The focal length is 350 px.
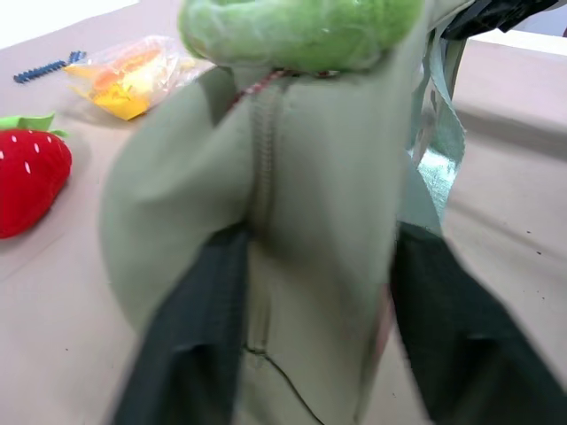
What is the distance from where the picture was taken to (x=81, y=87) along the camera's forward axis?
1.142 ft

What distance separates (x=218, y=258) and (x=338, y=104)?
4.3cm

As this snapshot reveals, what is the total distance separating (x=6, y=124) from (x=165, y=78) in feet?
0.48

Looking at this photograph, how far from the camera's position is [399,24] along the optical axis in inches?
2.76

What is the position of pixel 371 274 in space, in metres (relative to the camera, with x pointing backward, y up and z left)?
(-0.079, -0.014, -0.020)

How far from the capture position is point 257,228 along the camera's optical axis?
96 millimetres

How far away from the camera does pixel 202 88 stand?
101 millimetres

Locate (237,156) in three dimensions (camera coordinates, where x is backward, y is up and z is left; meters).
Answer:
(-0.084, 0.014, 0.011)

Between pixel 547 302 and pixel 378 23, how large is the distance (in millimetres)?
226

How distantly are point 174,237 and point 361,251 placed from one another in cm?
5.3

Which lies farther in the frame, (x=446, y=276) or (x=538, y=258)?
(x=538, y=258)

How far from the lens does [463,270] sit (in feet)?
0.23

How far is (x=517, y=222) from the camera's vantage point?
0.27 m

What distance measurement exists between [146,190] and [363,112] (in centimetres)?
6.1

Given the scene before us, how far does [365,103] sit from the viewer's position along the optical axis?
77mm

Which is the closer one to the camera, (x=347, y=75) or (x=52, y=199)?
(x=347, y=75)

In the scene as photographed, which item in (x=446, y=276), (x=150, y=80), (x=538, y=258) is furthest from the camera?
(x=150, y=80)

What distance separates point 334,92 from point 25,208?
10.38 inches

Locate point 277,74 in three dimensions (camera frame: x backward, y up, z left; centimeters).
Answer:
(-8.2, 3.3, 0.2)

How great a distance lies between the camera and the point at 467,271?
71mm

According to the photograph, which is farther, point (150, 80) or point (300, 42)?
point (150, 80)

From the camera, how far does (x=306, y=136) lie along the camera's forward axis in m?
0.08

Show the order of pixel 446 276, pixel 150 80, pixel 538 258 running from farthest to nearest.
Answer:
pixel 150 80 → pixel 538 258 → pixel 446 276
